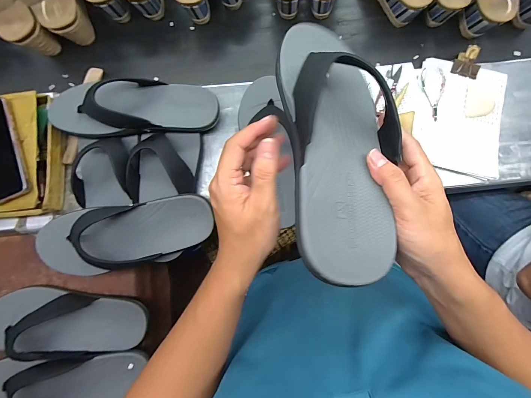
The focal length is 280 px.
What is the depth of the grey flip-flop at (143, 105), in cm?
47.1
